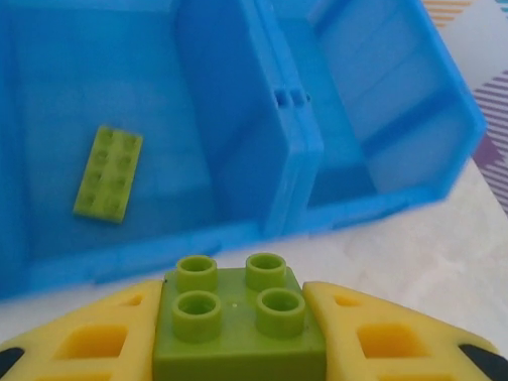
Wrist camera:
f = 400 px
Slicing the image top to bottom at a point between the square lime green lego at (238,309) and the long lime green brick at (109,173), would the long lime green brick at (109,173) be in the left or right half? Left.
Does moving the long lime green brick at (109,173) a short way to the left in the image take it farther from the square lime green lego at (238,309)? Yes.
If a gradient fades the image to black at its top edge, which of the square lime green lego at (238,309) or the long lime green brick at (109,173) would be dimmed more? The long lime green brick.
